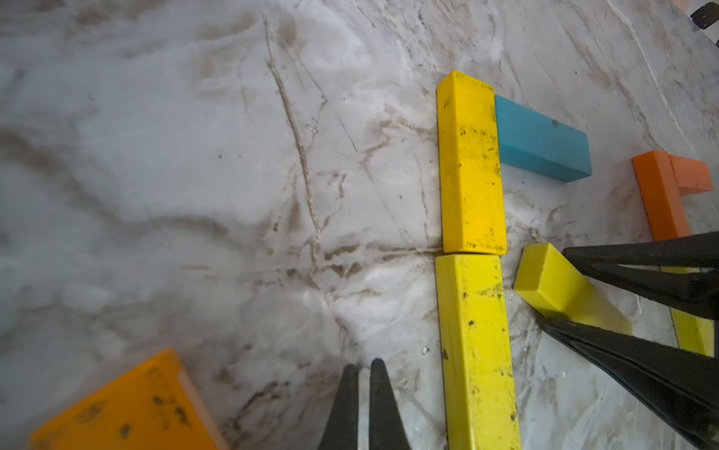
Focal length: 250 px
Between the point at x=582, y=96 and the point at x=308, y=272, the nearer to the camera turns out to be the point at x=308, y=272.
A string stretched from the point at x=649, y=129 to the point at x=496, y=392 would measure 32.0 centimeters.
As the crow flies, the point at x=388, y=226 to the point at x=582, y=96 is 22.3 centimeters.
